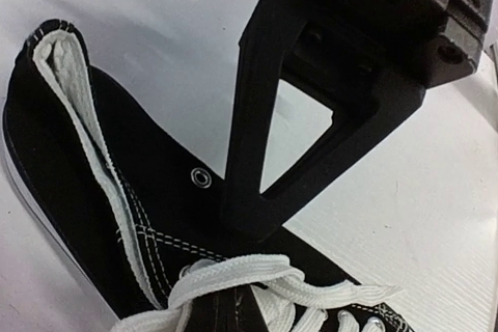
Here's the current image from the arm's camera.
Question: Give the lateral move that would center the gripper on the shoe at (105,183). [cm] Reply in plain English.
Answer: With respect to the gripper tips, the lateral displacement of the shoe at (105,183) is 4.3 cm to the left.

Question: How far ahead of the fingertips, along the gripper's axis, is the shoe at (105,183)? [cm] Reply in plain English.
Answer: In the pointing direction, the distance still to close between the jaws and the shoe at (105,183) is 3.1 cm.

